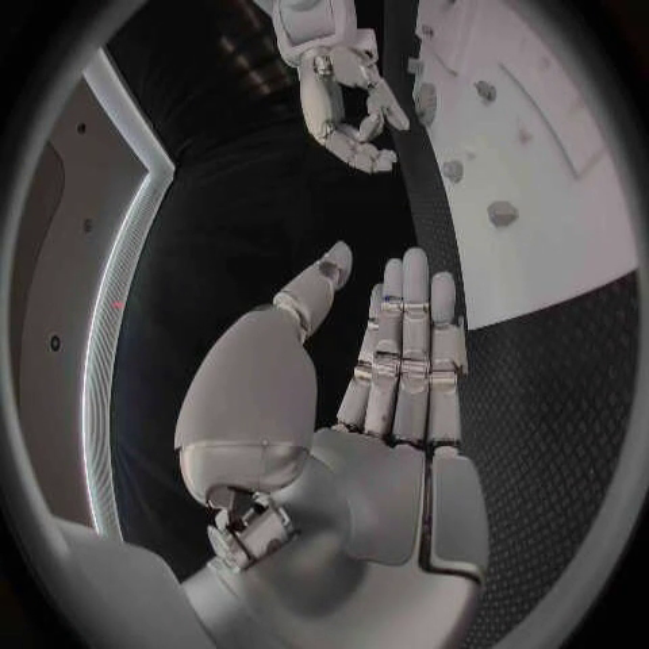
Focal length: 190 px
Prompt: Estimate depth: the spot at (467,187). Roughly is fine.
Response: 15 centimeters

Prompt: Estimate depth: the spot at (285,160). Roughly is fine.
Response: 94 centimeters

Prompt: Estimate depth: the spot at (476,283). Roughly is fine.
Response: 16 centimeters

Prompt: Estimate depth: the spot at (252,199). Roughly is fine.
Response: 89 centimeters

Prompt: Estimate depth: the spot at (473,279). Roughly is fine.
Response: 16 centimeters

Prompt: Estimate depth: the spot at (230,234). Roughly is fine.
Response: 82 centimeters

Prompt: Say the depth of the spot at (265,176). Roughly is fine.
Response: 93 centimeters

